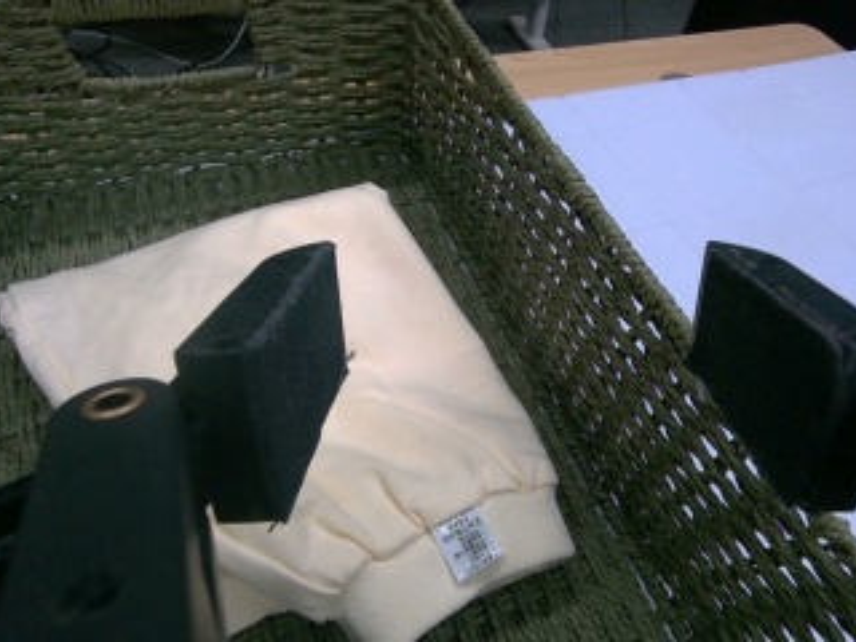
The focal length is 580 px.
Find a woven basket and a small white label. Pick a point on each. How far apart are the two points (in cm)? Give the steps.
Woven basket: pixel (81, 167), depth: about 31.3 cm
Small white label: pixel (464, 536), depth: about 20.5 cm
Gap across the image: about 26.6 cm
Depth gap = 31.3 - 20.5 = 10.8 cm
Total distance = sqrt(gap across the image^2 + depth gap^2) = sqrt(26.6^2 + 10.8^2) = 28.7 cm
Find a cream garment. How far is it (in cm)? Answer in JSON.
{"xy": [432, 450], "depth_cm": 22.1}
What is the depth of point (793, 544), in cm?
16.5
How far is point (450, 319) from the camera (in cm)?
27.2
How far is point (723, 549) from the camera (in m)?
0.19
